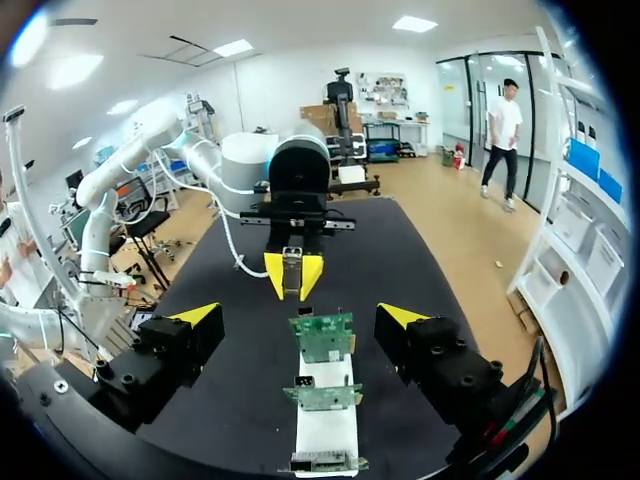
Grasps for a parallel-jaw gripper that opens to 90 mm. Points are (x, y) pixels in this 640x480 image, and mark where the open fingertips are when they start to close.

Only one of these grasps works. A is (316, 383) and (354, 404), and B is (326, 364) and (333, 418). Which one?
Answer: B

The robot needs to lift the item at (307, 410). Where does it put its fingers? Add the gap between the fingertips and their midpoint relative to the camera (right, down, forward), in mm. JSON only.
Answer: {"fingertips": [[278, 384], [373, 396]], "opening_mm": 88, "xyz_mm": [16, 144, 150]}

